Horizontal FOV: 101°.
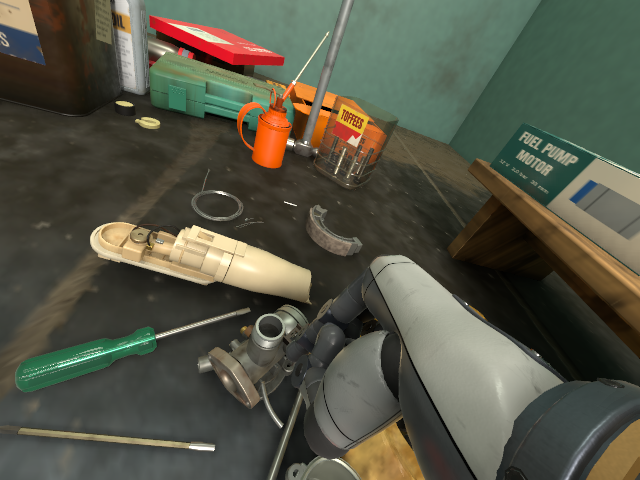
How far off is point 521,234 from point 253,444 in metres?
0.500

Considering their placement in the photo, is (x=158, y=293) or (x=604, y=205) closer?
(x=158, y=293)

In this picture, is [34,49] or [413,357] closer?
[413,357]

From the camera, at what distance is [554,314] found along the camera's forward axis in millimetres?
457

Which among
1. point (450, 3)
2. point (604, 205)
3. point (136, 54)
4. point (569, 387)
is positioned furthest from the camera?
point (450, 3)

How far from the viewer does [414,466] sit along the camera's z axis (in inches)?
6.79

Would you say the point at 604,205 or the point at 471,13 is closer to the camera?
the point at 604,205

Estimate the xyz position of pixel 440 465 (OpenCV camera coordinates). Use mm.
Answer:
(29, 54, 63)

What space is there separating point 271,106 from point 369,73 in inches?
35.08

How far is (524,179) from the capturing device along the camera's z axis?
36.5cm

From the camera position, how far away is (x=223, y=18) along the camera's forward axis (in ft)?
3.339

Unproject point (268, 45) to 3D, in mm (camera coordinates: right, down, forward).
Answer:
(-210, -795, 1074)

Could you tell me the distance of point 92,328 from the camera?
8.37 inches

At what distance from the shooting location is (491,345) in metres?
0.072

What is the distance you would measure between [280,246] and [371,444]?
0.239 metres

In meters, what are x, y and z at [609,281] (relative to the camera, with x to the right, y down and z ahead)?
(0.263, 0.038, 0.239)

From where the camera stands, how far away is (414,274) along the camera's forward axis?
115 millimetres

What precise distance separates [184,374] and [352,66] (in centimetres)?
127.5

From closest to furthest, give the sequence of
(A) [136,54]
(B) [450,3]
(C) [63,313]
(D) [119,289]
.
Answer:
(C) [63,313], (D) [119,289], (A) [136,54], (B) [450,3]

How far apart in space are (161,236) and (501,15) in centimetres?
145.6

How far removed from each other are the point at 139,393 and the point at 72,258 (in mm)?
153

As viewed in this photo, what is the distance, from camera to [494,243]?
18.29 inches

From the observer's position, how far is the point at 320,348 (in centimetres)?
14.1
